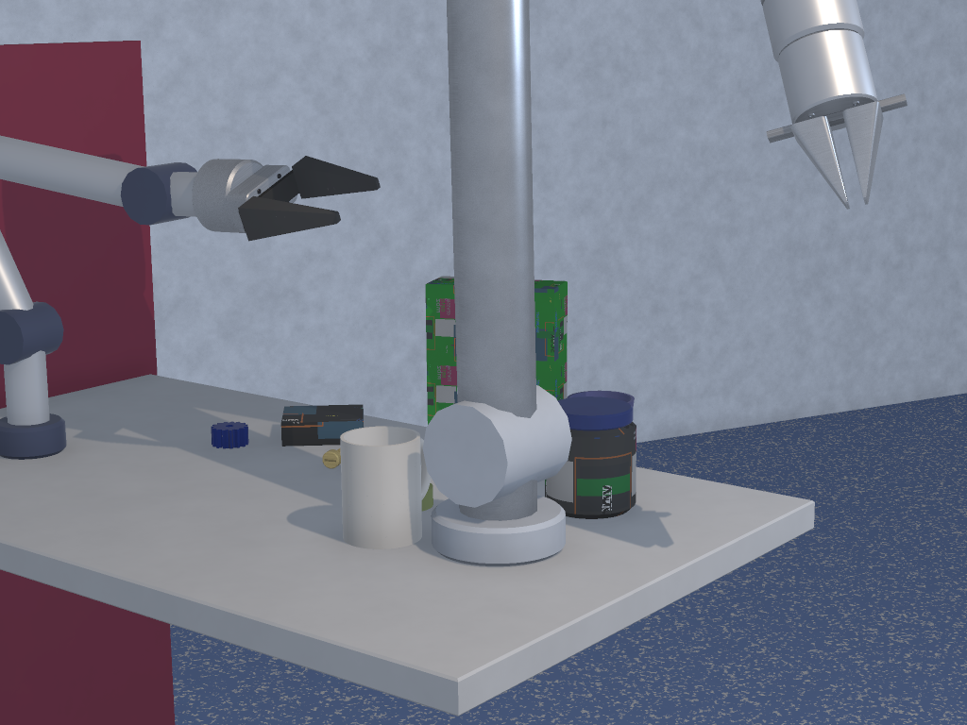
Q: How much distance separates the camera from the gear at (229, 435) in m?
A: 1.87
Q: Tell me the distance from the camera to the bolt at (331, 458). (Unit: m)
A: 1.78
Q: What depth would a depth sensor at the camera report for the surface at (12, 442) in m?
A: 1.83
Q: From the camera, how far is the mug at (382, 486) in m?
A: 1.51
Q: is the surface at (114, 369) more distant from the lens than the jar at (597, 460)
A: Yes
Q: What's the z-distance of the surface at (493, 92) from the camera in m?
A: 1.41
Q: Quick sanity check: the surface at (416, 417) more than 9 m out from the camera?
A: No
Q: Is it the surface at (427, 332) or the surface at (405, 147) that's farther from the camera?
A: surface at (405, 147)
